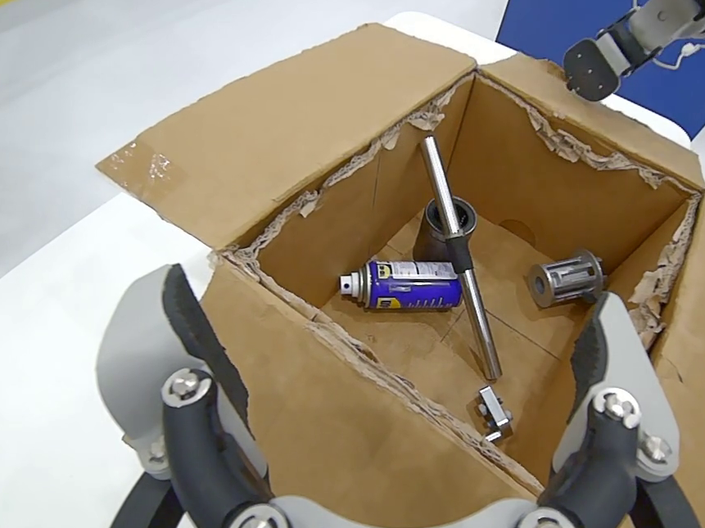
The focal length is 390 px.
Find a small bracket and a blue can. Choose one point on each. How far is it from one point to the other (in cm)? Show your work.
Small bracket: pixel (492, 412), depth: about 32.4 cm
Blue can: pixel (404, 284), depth: about 35.1 cm
Offset across the image: about 12.9 cm
Depth offset = 35.1 - 32.4 = 2.7 cm
Total distance = sqrt(offset across the image^2 + depth offset^2) = sqrt(12.9^2 + 2.7^2) = 13.2 cm
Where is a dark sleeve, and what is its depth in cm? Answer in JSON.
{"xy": [436, 232], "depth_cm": 36.2}
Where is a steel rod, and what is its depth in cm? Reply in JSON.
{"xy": [459, 254], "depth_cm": 35.2}
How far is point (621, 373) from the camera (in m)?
0.095
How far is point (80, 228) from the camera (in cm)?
39.1
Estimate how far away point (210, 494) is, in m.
0.065
